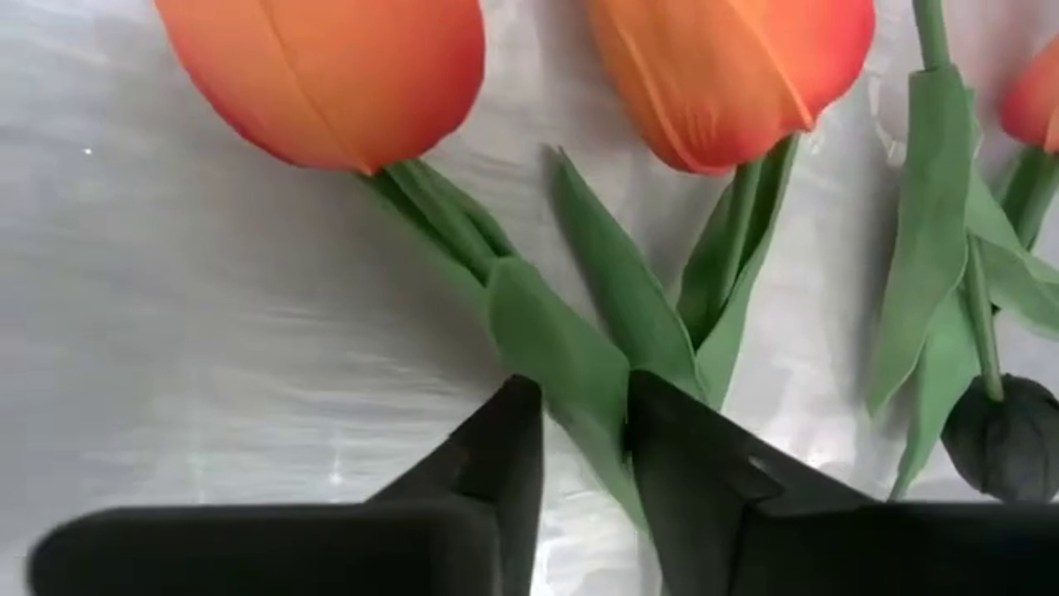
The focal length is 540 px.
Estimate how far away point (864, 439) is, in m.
0.174
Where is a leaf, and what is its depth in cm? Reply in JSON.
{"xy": [646, 325], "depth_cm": 10.5}
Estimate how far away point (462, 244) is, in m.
0.090
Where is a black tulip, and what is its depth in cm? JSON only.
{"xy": [1001, 432], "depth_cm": 16.4}
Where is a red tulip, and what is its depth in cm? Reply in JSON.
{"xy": [1031, 101], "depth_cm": 13.6}
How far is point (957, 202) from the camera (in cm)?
11.9
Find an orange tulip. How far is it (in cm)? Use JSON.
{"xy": [340, 80], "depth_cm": 6.1}
